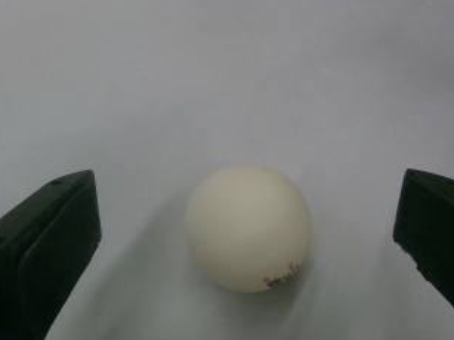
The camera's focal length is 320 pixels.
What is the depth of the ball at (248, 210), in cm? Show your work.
Physical size ~ 3.7 cm
Edge pixels: (248, 164), (248, 291)
Apparent size = 291 - 164 = 127 px
Depth = focal length * physical size / apparent size = 320 * 3.7 / 127 = 9.3 cm
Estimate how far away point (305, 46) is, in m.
0.212
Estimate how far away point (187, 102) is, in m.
0.168
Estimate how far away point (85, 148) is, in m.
0.144
